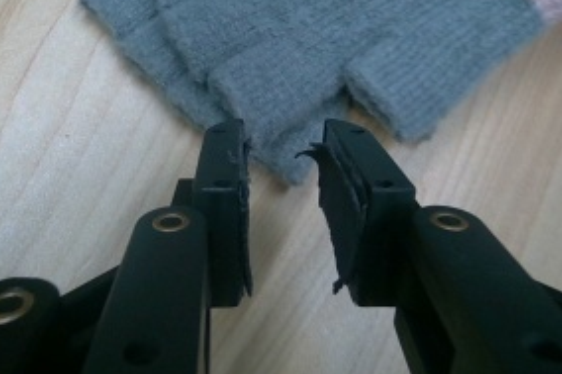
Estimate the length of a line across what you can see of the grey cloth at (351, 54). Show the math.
Actual size ≈ 11.6 cm
Edge pixels: (127, 54), (507, 54)
Apparent size = 507 - 127 = 380 px
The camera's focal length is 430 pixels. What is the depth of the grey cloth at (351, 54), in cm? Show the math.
Distance = focal length × actual size / apparent size = 430 × 11.6 / 380 = 13.1 cm
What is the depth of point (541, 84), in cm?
15.4
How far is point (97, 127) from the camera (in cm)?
13.0
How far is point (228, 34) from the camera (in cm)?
12.9
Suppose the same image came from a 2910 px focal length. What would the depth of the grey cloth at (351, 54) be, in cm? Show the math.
Distance = focal length × actual size / apparent size = 2910 × 11.6 / 380 = 88.8 cm
